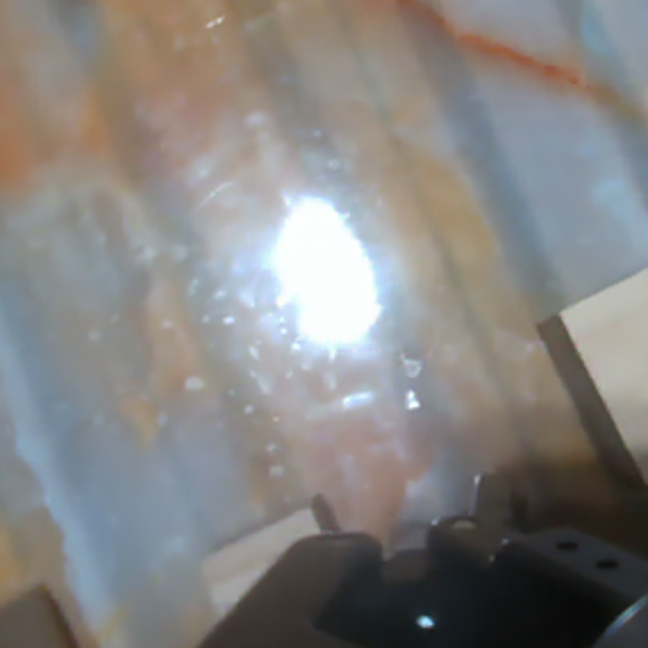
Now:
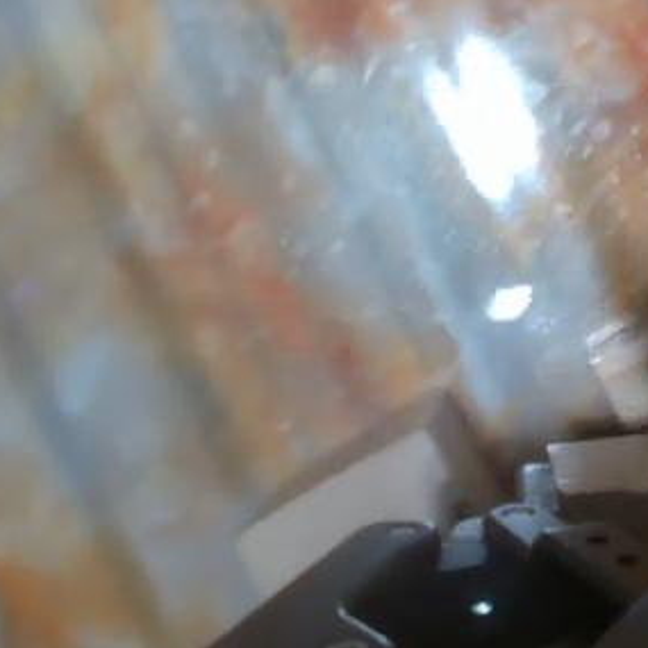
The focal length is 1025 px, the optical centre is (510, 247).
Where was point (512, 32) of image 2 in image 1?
[150, 190]
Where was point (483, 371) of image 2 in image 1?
[87, 565]
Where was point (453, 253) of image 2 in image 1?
[63, 429]
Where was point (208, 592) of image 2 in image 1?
out of view
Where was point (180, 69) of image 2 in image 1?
out of view
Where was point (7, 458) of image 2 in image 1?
out of view
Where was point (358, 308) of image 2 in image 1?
out of view
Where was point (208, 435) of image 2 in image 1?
out of view
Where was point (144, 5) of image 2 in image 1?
out of view
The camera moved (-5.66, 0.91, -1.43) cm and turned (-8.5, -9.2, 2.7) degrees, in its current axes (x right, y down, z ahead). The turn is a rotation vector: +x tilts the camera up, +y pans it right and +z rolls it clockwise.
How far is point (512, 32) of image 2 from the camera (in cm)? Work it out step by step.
Match in image 1: (150, 190)
Lens distortion: small
Corrected for the turn = (150, 190) rotated by (8.5, 9.2, -2.7) degrees = (316, 53)
Disparity in x = 316 - 512 = -196 px
Pixels from centre = 316 - 510 = -194 px
Depth = (focal length * move right - pixels from centre * move ahead) / disparity = (1025 * (-5.66) - (-194) * (-1.43)) / (-196) = (-5801.5 - 277.42) / (-196) = -6078.92 / (-196) = 31.0 cm
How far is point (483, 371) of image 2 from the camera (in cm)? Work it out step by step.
Match in image 1: (87, 565)
Lens distortion: small
Corrected for the turn = (87, 565) rotated by (8.5, 9.2, -2.7) degrees = (290, 407)
Disparity in x = 290 - 483 = -193 px
Pixels from centre = 290 - 510 = -220 px
Depth = (focal length * move right - pixels from centre * move ahead) / disparity = (1025 * (-5.66) - (-220) * (-1.43)) / (-193) = (-5801.5 - 314.6) / (-193) = -6116.1 / (-193) = 31.7 cm
